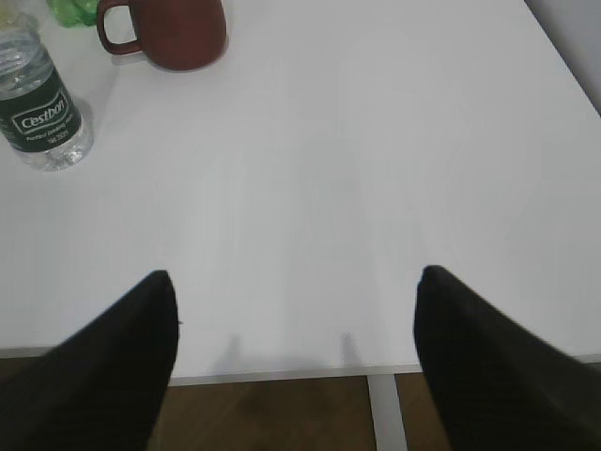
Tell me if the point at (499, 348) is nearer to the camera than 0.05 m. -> no
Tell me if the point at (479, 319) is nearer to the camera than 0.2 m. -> yes
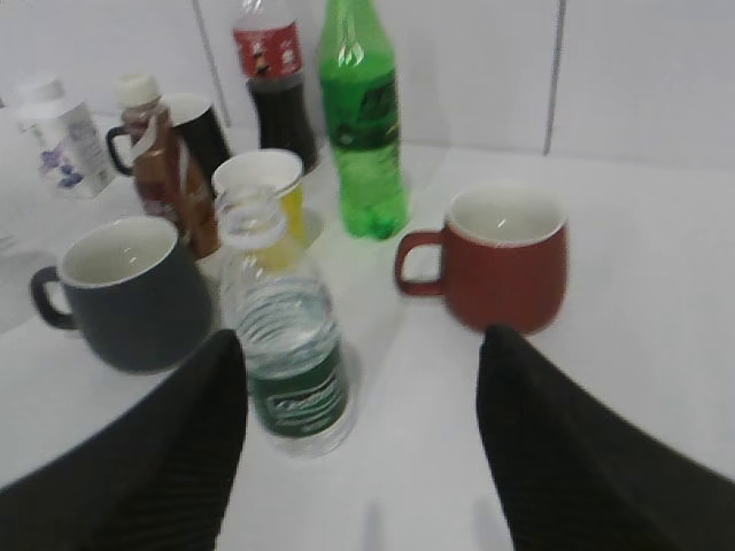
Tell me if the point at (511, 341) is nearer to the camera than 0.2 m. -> yes
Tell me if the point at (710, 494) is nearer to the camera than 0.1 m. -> yes
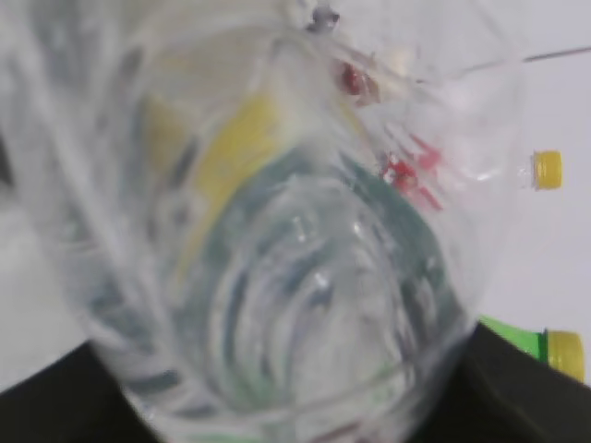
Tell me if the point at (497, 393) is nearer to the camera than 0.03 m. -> no
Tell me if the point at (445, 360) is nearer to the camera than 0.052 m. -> no
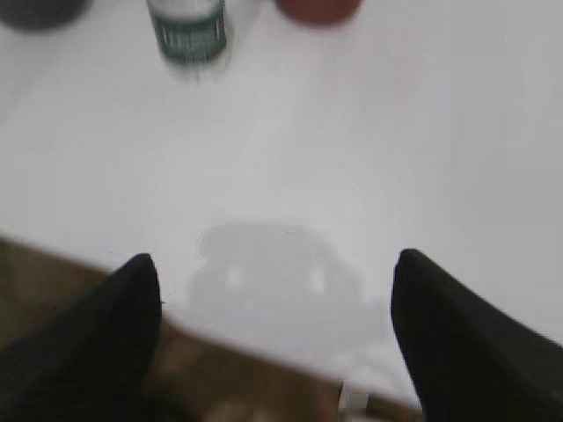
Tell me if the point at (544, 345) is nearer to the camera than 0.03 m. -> no
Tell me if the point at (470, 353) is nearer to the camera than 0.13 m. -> yes
